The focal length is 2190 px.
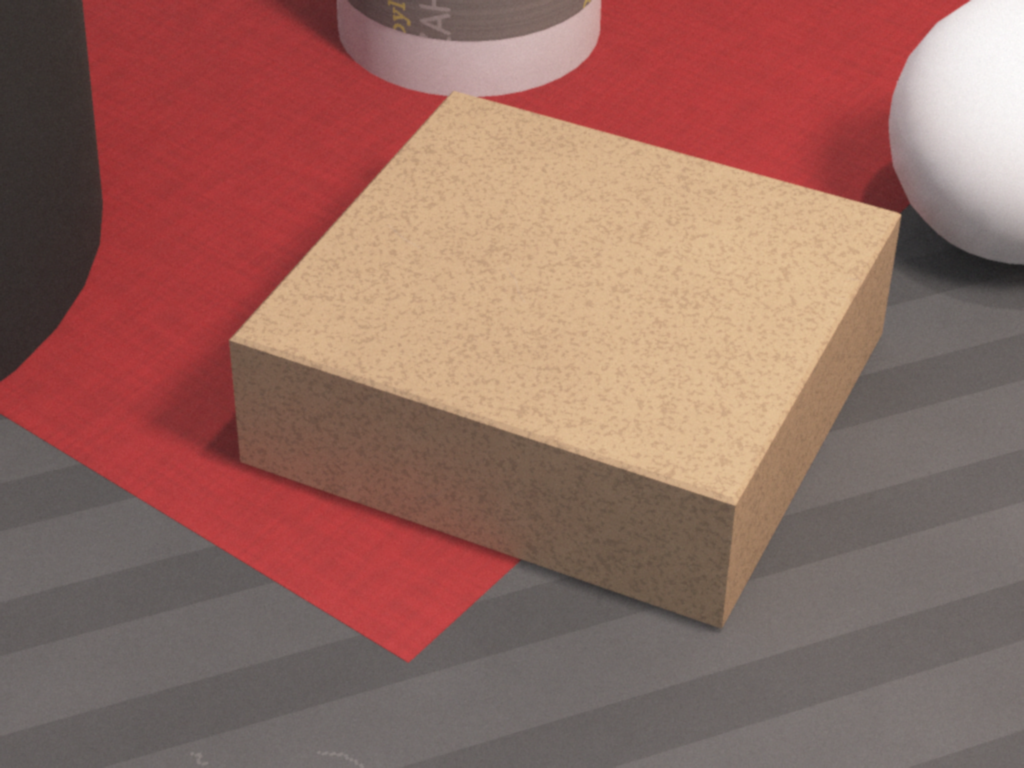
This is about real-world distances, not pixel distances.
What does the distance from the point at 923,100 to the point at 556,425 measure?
0.12m

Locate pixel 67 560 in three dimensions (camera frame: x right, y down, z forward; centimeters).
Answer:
(-8.0, 3.2, 39.4)

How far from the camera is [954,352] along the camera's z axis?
17.35 inches

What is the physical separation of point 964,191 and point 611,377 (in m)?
0.10

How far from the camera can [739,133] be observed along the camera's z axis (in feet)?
1.63

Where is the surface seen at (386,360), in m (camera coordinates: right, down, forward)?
(-0.022, -0.004, 0.388)

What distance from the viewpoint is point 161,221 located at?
1.542 feet

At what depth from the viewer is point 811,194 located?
427mm

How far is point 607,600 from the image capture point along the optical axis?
388 mm

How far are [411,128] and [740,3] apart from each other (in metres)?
0.10

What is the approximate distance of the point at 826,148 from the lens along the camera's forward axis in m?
0.49

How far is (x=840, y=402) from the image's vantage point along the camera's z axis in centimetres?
42.3

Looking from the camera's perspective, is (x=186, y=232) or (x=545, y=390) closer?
(x=545, y=390)

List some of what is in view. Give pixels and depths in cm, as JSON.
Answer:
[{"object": "box", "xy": [570, 350], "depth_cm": 39.0}]

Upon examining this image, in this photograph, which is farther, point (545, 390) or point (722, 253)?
point (722, 253)

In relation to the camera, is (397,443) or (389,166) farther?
(389,166)

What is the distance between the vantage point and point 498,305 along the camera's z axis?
40.0cm

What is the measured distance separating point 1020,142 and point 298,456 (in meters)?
0.15
